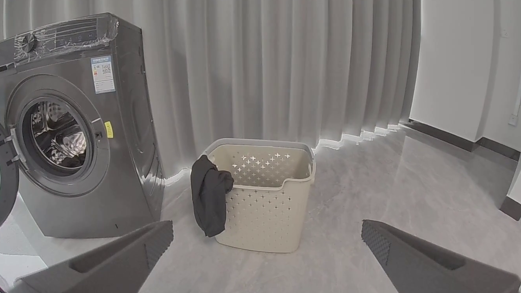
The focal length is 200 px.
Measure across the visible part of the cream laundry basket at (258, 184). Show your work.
Real size ≈ 41.9 cm
Edges: (254, 250), (261, 140)
Apparent size = √((261 - 254)² + (250 - 140)²) = 110 px
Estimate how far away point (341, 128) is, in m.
1.506
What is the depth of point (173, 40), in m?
0.954
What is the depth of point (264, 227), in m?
0.626
